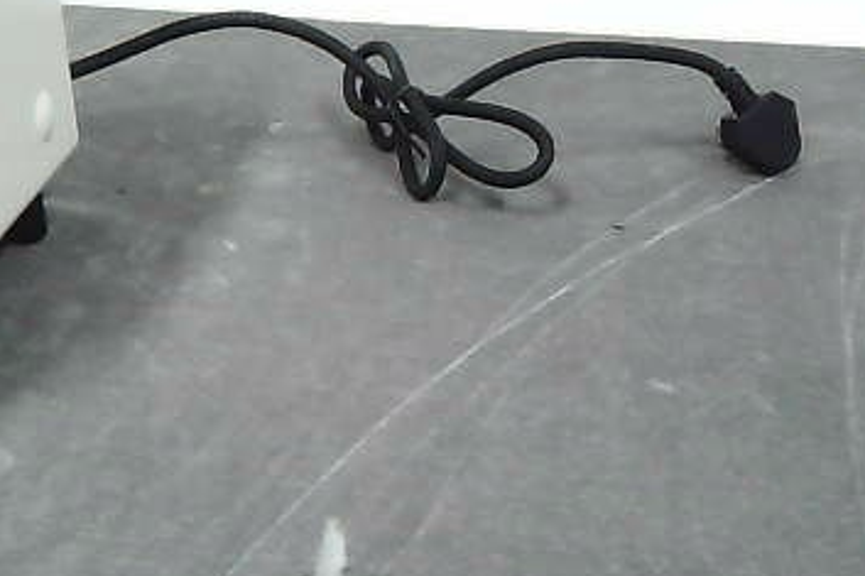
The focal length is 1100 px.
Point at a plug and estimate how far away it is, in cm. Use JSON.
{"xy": [760, 133], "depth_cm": 51.6}
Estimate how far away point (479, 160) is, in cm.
53.8
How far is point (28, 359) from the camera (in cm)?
39.0
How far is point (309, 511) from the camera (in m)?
0.325
